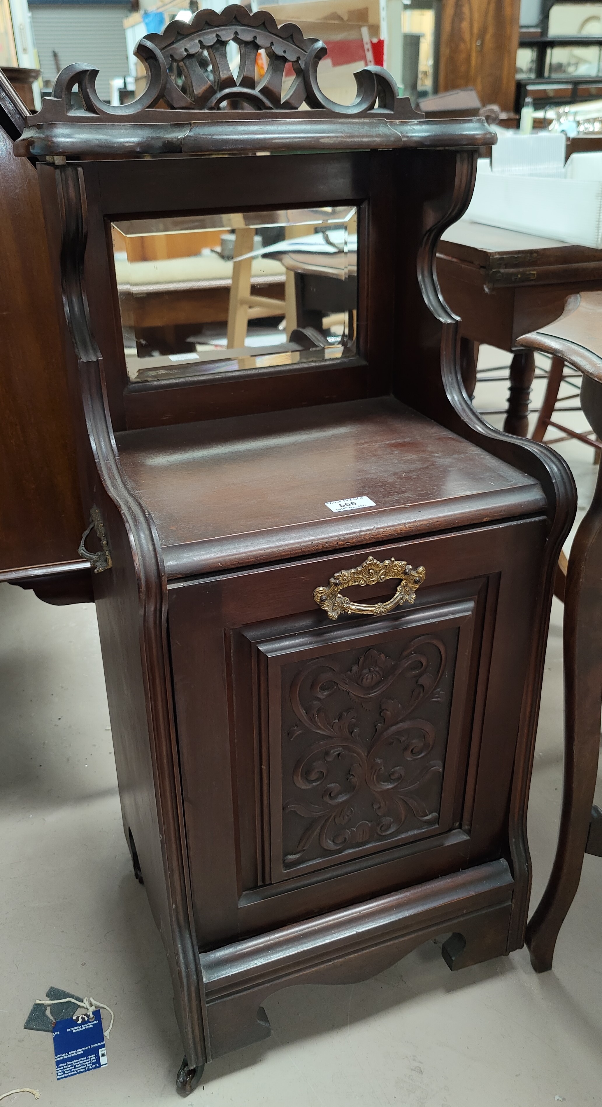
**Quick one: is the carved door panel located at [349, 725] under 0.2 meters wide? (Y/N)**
N

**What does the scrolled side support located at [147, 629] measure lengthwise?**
approximately 0.87 meters

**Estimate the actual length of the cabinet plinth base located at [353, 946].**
approximately 0.35 meters

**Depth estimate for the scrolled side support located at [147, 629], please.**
approximately 1.10 meters

